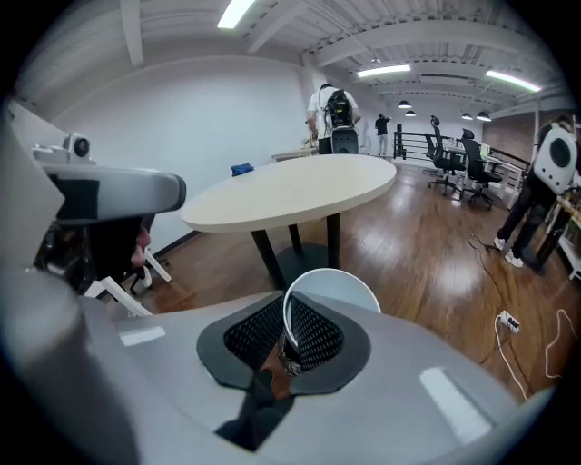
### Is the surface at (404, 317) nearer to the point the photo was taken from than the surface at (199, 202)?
No.

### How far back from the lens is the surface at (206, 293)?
947 mm.

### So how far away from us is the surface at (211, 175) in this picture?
1730 mm.

